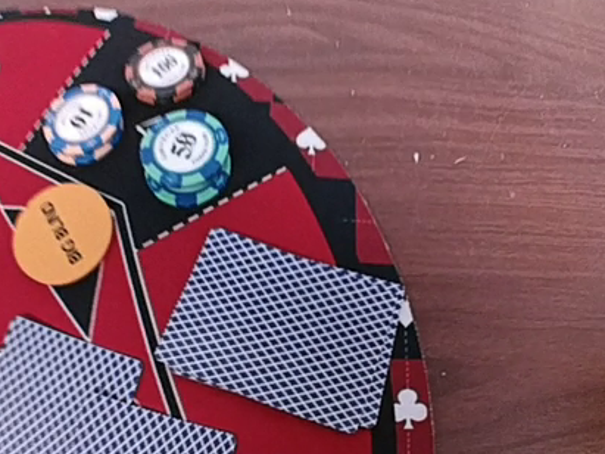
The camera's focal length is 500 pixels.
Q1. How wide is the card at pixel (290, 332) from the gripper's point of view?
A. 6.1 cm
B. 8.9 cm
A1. A

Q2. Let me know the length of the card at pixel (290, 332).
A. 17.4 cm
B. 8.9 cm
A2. B

